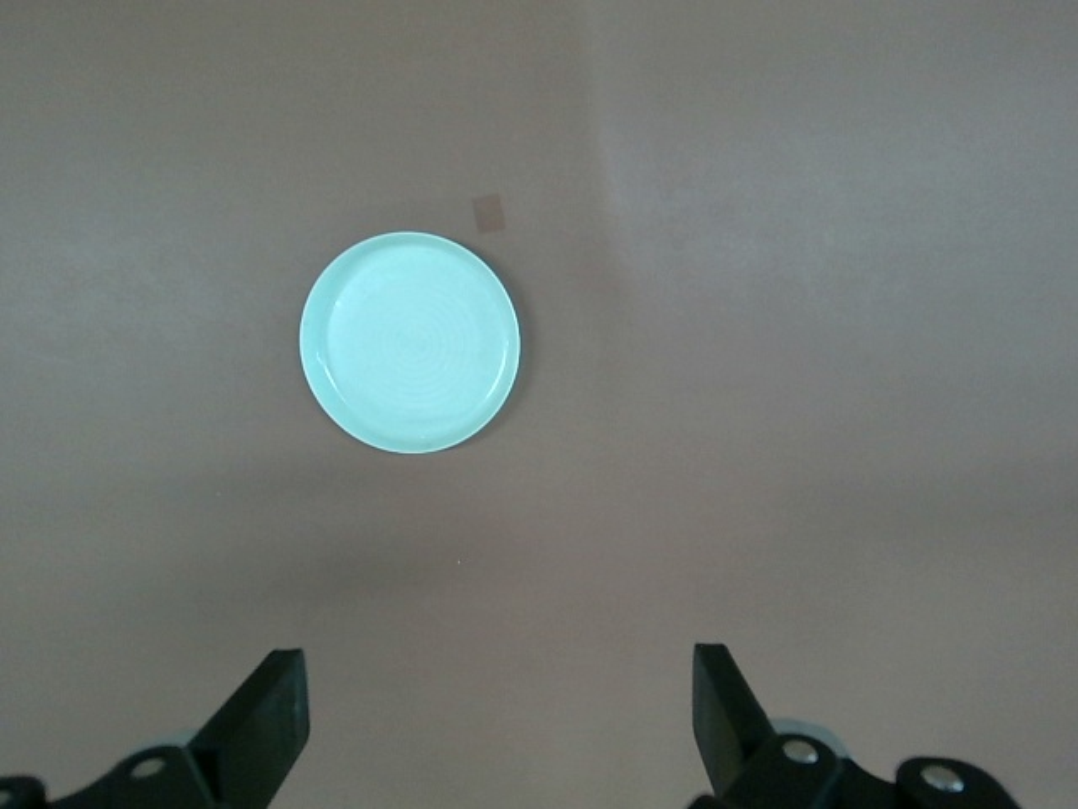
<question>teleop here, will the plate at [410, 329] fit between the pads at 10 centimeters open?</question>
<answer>No.</answer>
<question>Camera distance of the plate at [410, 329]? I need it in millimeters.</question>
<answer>558 millimeters.</answer>
